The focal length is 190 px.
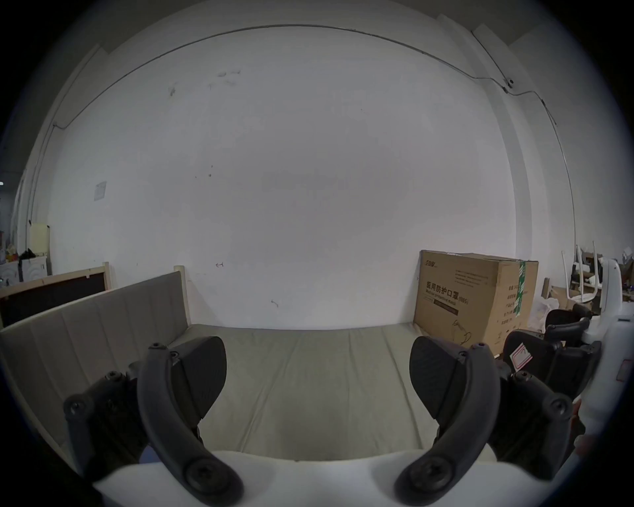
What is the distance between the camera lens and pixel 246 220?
39.97 inches

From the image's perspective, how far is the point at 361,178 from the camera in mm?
1052

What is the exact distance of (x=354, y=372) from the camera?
67.4 cm

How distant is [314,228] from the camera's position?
105.4 cm

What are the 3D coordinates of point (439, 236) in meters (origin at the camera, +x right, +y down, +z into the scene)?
(0.846, -0.126, 1.130)

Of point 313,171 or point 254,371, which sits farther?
point 313,171

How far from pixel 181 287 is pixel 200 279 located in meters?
0.14

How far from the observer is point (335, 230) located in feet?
3.50

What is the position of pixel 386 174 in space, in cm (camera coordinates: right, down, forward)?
(43.6, -50.1, 106.2)

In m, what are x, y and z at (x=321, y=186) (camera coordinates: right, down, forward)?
(0.022, -0.391, 1.037)

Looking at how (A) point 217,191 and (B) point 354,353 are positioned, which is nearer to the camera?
(B) point 354,353

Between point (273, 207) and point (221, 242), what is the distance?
37.2 centimetres

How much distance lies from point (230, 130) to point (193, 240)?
28.98 inches

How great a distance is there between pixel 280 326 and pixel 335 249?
0.57 m

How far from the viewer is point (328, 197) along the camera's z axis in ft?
3.43

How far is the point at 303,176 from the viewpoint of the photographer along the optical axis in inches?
40.26

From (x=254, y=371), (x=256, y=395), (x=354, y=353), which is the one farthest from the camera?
(x=354, y=353)

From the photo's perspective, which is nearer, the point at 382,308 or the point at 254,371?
the point at 254,371

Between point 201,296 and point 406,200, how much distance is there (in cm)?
143.5

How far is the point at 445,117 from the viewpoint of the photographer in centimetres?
104.9

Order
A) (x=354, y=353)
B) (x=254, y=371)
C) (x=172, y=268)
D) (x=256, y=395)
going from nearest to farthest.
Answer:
(x=256, y=395) < (x=254, y=371) < (x=354, y=353) < (x=172, y=268)

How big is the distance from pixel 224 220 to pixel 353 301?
2.999 feet

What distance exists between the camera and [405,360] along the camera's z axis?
0.72 meters
